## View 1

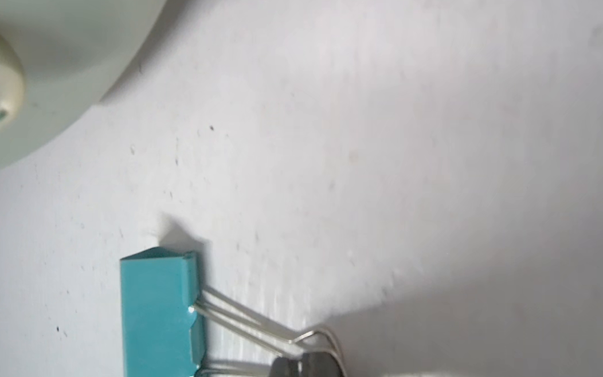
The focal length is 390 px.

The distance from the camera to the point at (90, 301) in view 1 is 16.7 cm.
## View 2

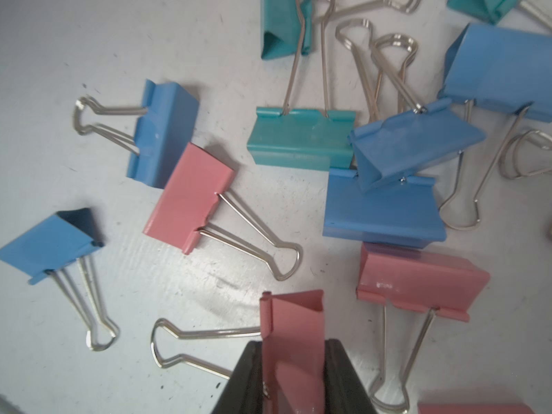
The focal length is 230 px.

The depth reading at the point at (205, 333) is 12.8 cm.
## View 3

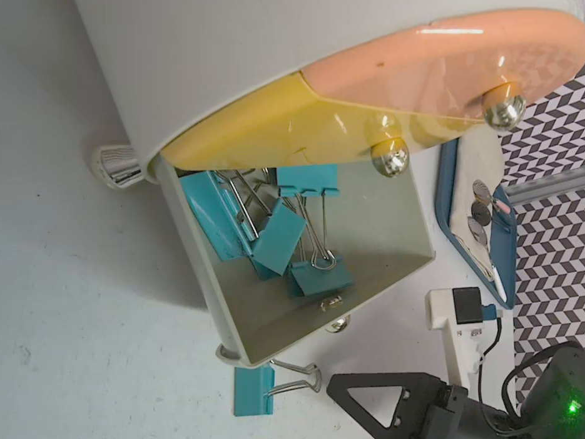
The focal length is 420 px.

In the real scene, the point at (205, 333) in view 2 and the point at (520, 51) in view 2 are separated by 18.8 cm, point to point.
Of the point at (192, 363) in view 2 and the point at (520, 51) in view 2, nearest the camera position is the point at (520, 51) in view 2.
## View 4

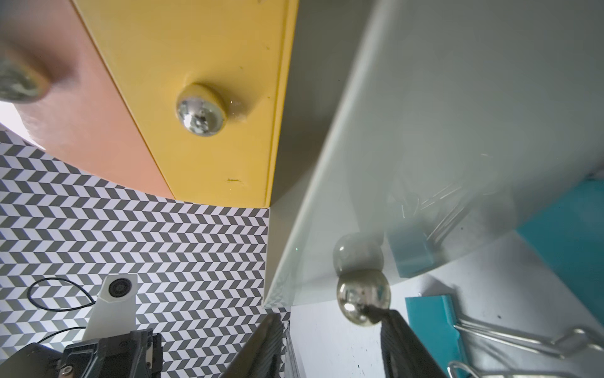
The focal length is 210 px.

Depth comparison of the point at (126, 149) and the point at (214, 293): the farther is the point at (214, 293).
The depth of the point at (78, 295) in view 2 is 14.0 cm.
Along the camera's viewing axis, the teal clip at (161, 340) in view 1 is 11.2 cm out.
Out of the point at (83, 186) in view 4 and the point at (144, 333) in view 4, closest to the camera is the point at (144, 333) in view 4.
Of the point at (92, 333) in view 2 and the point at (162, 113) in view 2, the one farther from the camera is the point at (92, 333) in view 2.
